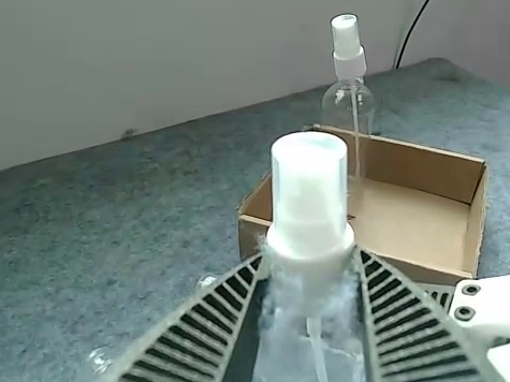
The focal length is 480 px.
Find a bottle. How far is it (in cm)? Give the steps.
Position in the image: (348, 106)
Edges: (322, 114), (373, 117)
Size in the image = √((373 − 322)² + (117 − 114)²) = 51 px
Physical size ≈ 4.0 cm
Distance from the camera = focal length × physical size / size in the image = 480 × 4.0 / 51 = 37.6 cm
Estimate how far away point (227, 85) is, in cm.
53.5
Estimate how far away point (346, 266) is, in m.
0.122
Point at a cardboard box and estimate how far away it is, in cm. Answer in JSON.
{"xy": [420, 219], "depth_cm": 39.6}
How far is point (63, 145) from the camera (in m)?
0.457
